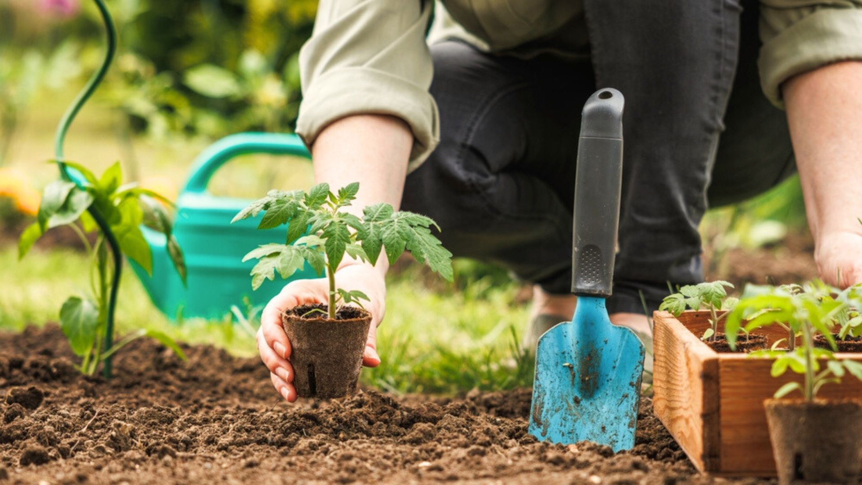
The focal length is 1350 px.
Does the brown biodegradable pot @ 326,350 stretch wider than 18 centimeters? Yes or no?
No
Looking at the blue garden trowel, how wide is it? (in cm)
Approx. 7.3 centimeters
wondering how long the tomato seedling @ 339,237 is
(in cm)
Approx. 17.8 centimeters
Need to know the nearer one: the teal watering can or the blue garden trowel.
The blue garden trowel
